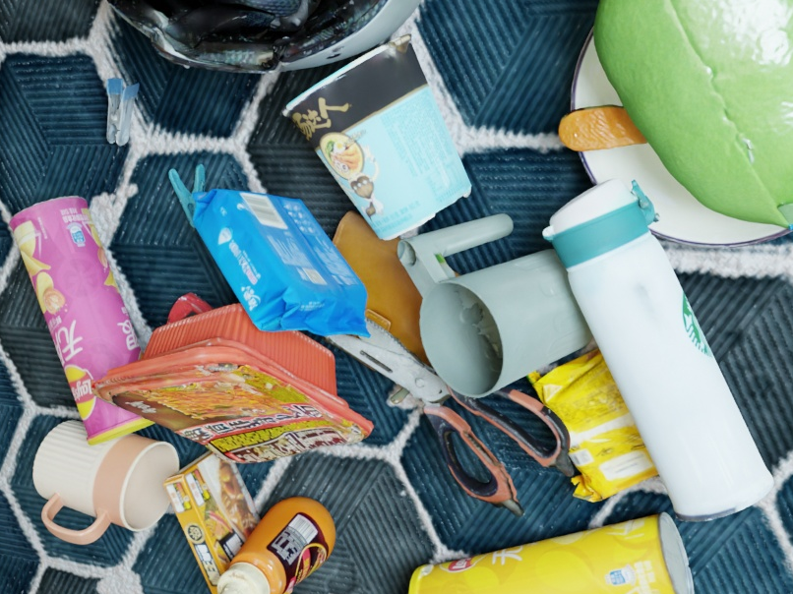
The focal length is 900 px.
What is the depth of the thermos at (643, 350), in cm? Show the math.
Edge pixels: (583, 192), (738, 512)
True span across the line of sight ~ 23.5 cm
Span in the image = sqrt((738 - 583)**2 + (512 - 192)**2) = 356 px
Distance = focal length * true span / span in the image = 900 * 23.5 / 356 = 59.4 cm
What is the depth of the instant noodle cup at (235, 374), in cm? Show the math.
Edge pixels: (151, 334), (365, 438)
True span across the line of sight ~ 19.1 cm
Span in the image = sqrt((365 - 151)**2 + (438 - 334)**2) = 238 px
Distance = focal length * true span / span in the image = 900 * 19.1 / 238 = 72.2 cm
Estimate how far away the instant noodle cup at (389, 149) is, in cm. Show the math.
Edge pixels: (342, 67), (435, 216)
True span across the line of sight ~ 12.8 cm
Span in the image = sqrt((435 - 342)**2 + (216 - 67)**2) = 176 px
Distance = focal length * true span / span in the image = 900 * 12.8 / 176 = 65.5 cm
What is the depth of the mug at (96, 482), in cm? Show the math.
Edge pixels: (32, 472), (177, 471)
True span across the line of sight ~ 13.4 cm
Span in the image = sqrt((177 - 32)**2 + (472 - 471)**2) = 145 px
Distance = focal length * true span / span in the image = 900 * 13.4 / 145 = 83.2 cm
